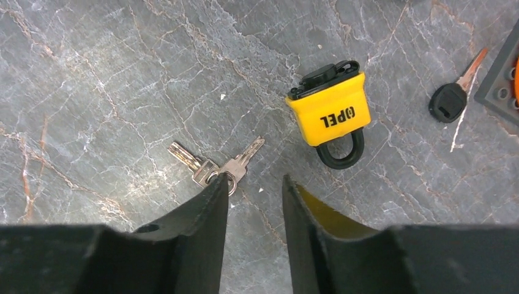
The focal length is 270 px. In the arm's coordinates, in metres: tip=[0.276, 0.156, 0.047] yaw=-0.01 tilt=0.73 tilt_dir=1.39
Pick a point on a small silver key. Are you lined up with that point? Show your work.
Small silver key: at (235, 168)
Spot straight below the gripper: (247, 161)
Offset right in the picture ≈ -0.009 m
Offset up in the picture ≈ -0.004 m
Picture right, in the arm's axes = (cos(yaw), sin(yaw)) = (cos(-0.01), sin(-0.01)) = (1.000, -0.010)
Picture up, in the arm's axes = (-sin(yaw), cos(yaw)) = (0.010, 1.000)
Move = offset right · picture right + offset up · picture up = -0.009 · (1.000, -0.010) + (-0.004) · (0.010, 1.000) = (-0.009, -0.004) m
Goal = tip + move = (0.276, 0.156) + (-0.009, -0.004) = (0.267, 0.152) m
Length of the move = √((-0.009)² + (-0.004)²) = 0.010 m
Lined up (within 0.02 m)? 0.010 < 0.02, so yes
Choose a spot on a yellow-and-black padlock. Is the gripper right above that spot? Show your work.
Yellow-and-black padlock: at (327, 101)
Spot straight below the gripper: (247, 161)
Offset right in the picture ≈ 0.046 m
Offset up in the picture ≈ 0.043 m
Picture right, in the arm's axes = (cos(yaw), sin(yaw)) = (cos(-0.01), sin(-0.01)) = (1.000, -0.010)
Picture up, in the arm's axes = (-sin(yaw), cos(yaw)) = (0.010, 1.000)
Move = offset right · picture right + offset up · picture up = 0.046 · (1.000, -0.010) + 0.043 · (0.010, 1.000) = (0.046, 0.043) m
Goal = tip + move = (0.276, 0.156) + (0.046, 0.043) = (0.322, 0.199) m
Length of the move = √(0.046² + 0.043²) = 0.063 m
Lined up (within 0.02 m)? 0.063 ≥ 0.02, so no
